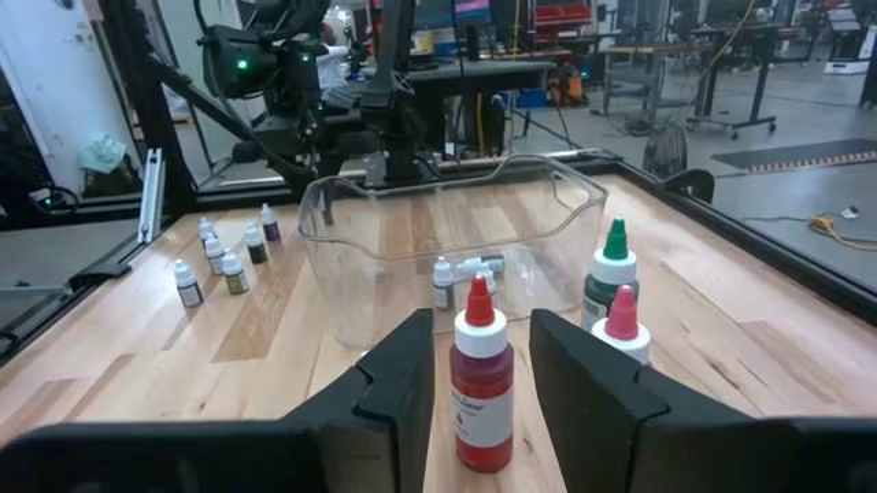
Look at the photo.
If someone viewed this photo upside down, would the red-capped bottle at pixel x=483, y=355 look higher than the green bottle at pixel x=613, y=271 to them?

yes

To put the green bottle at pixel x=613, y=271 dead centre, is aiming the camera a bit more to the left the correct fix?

no

